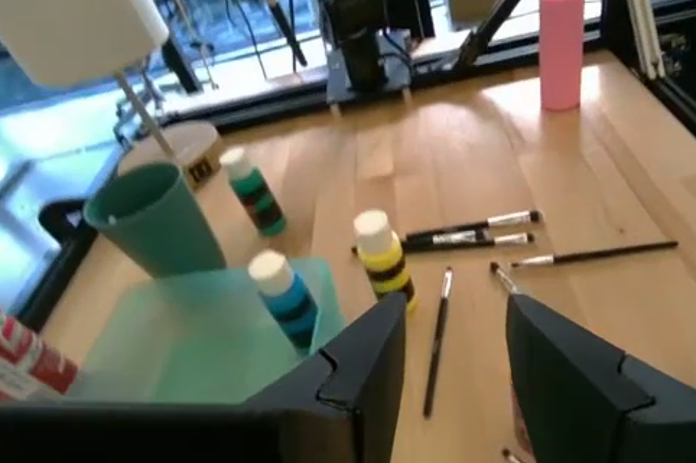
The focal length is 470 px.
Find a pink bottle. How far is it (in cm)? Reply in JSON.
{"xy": [562, 2], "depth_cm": 48.8}
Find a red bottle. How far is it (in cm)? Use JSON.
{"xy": [0, 359], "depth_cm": 33.5}
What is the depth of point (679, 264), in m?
0.386
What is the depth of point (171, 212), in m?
0.393
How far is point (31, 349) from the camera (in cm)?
35.6
